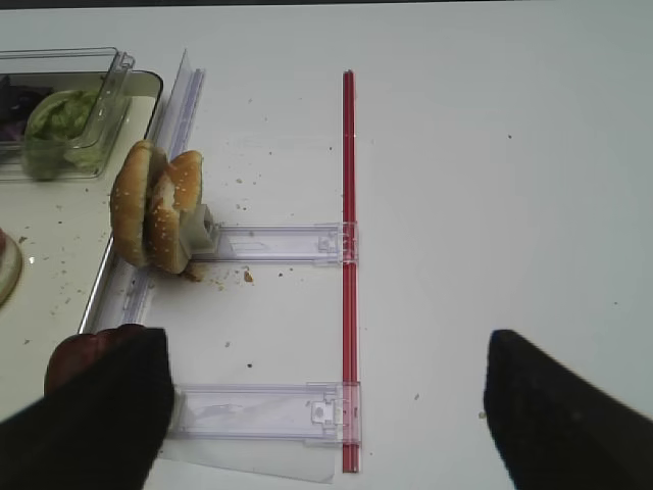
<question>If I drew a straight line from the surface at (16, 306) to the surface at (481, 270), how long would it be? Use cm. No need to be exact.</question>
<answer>36 centimetres.</answer>
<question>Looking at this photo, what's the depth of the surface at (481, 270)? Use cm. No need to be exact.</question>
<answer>39 centimetres.</answer>
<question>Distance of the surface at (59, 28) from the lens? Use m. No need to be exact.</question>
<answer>0.61 metres.</answer>
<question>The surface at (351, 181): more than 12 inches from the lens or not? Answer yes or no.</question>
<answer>Yes.</answer>
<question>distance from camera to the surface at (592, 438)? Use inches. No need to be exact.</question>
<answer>3 inches.</answer>
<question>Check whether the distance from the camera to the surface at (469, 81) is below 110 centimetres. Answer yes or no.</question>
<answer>Yes.</answer>
